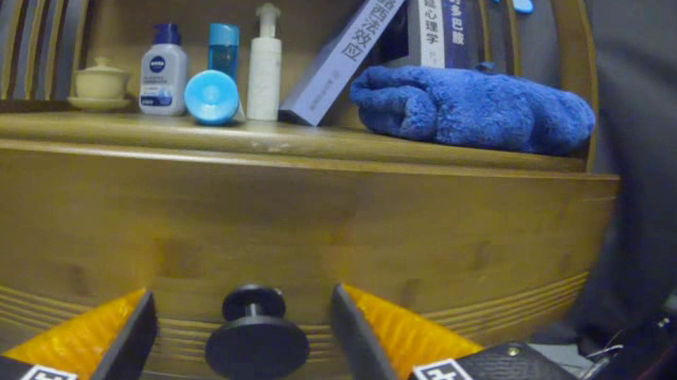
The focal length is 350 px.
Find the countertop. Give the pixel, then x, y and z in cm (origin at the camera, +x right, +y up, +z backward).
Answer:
[238, 136], at (-4.3, 2.7, -14.6)

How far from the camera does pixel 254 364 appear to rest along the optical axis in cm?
12.5

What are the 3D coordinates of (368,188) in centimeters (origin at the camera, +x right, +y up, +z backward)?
(1.3, 0.0, -15.2)

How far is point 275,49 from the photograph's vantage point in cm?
41.9

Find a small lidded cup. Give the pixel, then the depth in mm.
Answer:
[102,83], 320 mm

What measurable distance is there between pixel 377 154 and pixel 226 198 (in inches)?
2.91

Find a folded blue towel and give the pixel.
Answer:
(473,106)

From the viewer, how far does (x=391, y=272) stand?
167 mm

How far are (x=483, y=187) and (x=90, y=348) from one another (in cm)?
18.9

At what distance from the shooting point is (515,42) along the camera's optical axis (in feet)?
0.988

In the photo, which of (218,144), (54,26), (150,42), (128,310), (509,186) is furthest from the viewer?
(150,42)

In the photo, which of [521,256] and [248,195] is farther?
[521,256]

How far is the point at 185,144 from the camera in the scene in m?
0.138

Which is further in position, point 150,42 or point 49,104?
point 150,42

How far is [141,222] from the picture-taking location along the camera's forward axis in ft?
0.416

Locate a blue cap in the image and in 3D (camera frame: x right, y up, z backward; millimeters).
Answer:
(167, 35), at (-198, 218, -345)

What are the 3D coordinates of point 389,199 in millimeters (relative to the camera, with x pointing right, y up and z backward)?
(23, -5, -156)

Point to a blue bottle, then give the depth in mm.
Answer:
(217, 83), 169 mm

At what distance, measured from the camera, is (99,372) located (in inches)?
2.73

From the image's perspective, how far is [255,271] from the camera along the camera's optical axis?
0.480 ft

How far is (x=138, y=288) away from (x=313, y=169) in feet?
0.329

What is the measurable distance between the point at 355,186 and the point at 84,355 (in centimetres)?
12.8

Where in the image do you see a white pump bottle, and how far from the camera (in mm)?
(265, 66), 419 mm
